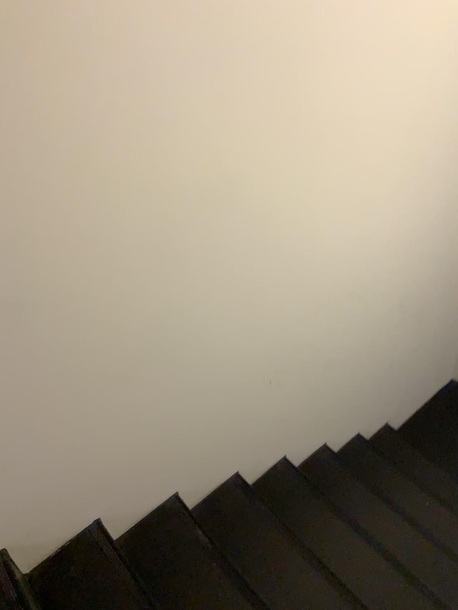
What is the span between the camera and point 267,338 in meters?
1.84

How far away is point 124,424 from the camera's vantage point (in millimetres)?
1550

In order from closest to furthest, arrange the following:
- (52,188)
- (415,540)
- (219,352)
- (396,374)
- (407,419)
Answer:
(52,188) < (219,352) < (415,540) < (396,374) < (407,419)

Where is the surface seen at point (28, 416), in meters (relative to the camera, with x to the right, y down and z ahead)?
(-0.51, 0.29, 1.30)

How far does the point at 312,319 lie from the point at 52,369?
3.43 feet

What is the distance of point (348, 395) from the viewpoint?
2.51m

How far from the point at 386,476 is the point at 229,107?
78.8 inches

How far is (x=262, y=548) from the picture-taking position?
186 centimetres

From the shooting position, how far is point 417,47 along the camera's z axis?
1660 millimetres

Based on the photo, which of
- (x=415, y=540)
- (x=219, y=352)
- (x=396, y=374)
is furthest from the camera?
(x=396, y=374)

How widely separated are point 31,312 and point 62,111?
17.7 inches

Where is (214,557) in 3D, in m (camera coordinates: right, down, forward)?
(-0.05, 0.85, 1.69)

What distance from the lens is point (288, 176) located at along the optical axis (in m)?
1.54

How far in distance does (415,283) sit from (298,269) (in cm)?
93

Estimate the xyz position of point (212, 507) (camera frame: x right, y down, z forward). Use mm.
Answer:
(-70, 809, 2012)

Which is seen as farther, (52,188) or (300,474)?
(300,474)

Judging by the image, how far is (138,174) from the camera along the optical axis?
47.0 inches

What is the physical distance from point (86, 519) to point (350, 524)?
1054 millimetres

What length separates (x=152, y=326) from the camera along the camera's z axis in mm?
1444

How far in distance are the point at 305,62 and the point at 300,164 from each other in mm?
287

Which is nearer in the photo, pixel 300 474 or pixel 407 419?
pixel 300 474

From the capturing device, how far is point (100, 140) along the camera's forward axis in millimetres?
1097

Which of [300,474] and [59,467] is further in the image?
[300,474]
